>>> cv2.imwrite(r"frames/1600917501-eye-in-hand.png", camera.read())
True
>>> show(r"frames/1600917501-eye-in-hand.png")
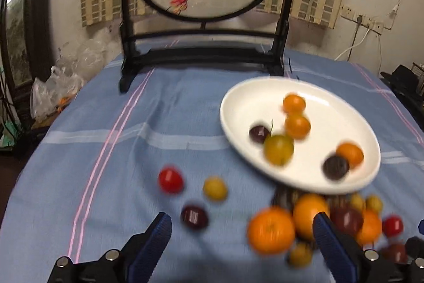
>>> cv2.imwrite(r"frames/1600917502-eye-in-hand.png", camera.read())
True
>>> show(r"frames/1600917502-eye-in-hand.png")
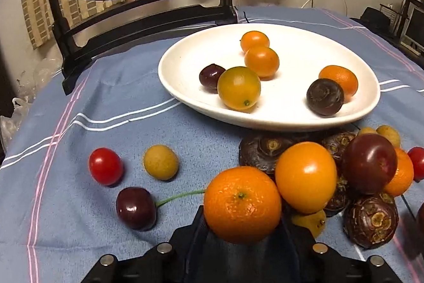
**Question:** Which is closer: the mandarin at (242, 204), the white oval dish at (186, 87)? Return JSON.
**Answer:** {"answer": "mandarin"}

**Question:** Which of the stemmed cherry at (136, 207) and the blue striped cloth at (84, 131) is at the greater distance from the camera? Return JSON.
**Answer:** {"answer": "blue striped cloth"}

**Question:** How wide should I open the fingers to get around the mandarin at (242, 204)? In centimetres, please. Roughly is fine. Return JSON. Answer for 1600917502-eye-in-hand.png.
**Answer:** {"answer_cm": 4}

